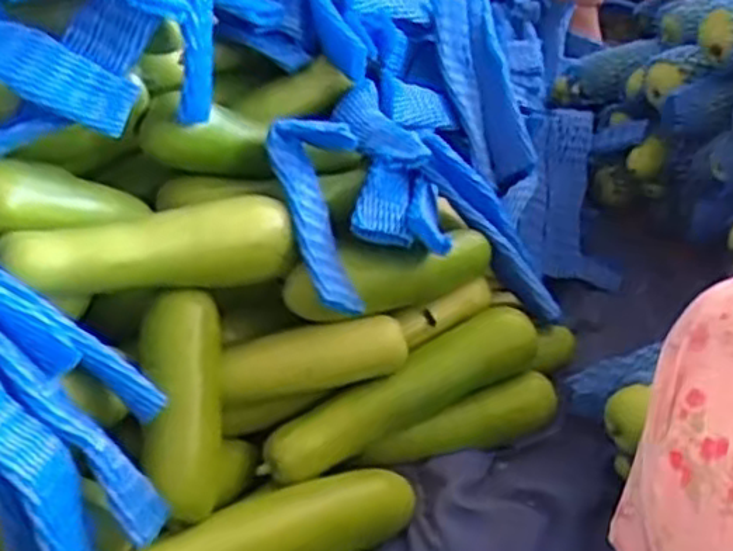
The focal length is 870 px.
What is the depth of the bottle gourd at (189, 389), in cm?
67.2
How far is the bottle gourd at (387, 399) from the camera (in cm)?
81.4
